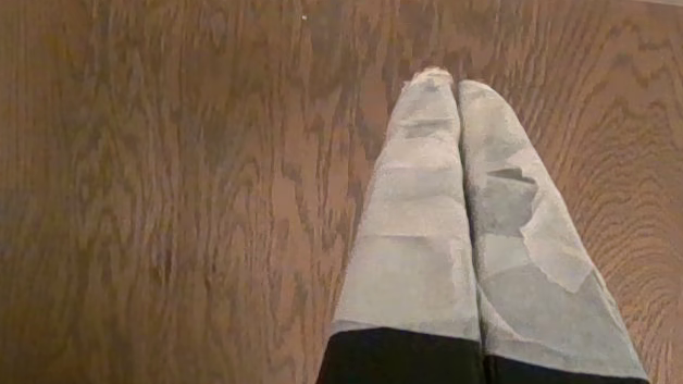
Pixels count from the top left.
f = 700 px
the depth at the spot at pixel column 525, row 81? 57.1 centimetres.
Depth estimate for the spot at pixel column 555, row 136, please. 57.2 centimetres.
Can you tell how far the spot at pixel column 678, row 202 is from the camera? 57.3 centimetres.
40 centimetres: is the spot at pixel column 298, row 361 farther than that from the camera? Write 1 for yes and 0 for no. 1
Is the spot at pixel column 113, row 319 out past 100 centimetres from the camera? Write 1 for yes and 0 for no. 0
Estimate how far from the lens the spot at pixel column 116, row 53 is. 58.3 centimetres.
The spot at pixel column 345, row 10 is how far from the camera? 57.4 centimetres.
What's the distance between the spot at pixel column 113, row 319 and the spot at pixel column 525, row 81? 39.2 centimetres.
